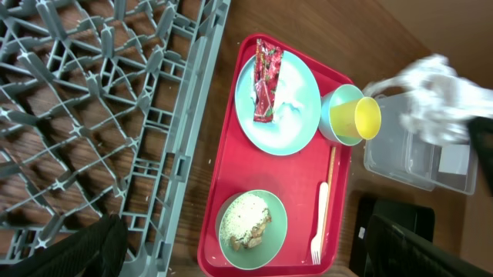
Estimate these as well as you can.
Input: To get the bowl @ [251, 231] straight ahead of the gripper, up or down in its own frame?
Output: For pointing at the bowl @ [251, 231], the required vertical shift in the gripper's frame is down.
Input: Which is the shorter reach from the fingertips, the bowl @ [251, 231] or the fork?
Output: Between the bowl and the fork, the closer to the fingers is the bowl.
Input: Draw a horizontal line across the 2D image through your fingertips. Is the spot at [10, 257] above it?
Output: No.
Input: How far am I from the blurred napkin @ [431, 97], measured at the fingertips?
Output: The blurred napkin is located 10.9 inches from the end effector's fingertips.
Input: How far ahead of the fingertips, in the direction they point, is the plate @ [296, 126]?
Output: Measured along the approach axis, the fingertips are short of the plate by 14.4 inches.
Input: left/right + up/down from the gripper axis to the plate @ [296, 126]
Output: In the gripper frame, pointing the fingers straight at the plate @ [296, 126] calls for a shift of 3.7 inches to the right and 4.5 inches down.
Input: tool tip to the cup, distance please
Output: The separation between the fingertips and the cup measures 16.0 inches.
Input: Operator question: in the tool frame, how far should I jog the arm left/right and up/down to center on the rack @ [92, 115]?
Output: In the gripper's frame, pointing the fingers straight at the rack @ [92, 115] calls for a shift of 7.8 inches to the left and 1.6 inches down.
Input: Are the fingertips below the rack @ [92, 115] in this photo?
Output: Yes.
